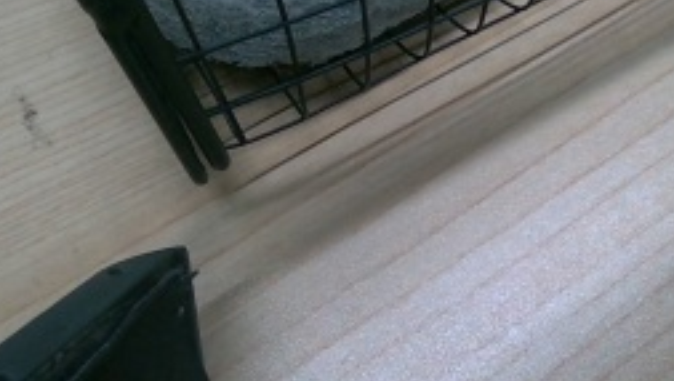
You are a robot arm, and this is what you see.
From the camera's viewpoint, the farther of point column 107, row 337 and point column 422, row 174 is point column 422, row 174.
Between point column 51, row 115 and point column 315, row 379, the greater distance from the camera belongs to point column 51, row 115.
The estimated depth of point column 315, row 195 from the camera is 4.5 in.
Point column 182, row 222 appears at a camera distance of 4.5 in.
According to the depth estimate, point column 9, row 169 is 4.9 in from the camera.
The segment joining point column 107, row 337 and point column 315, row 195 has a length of 2.1 in.
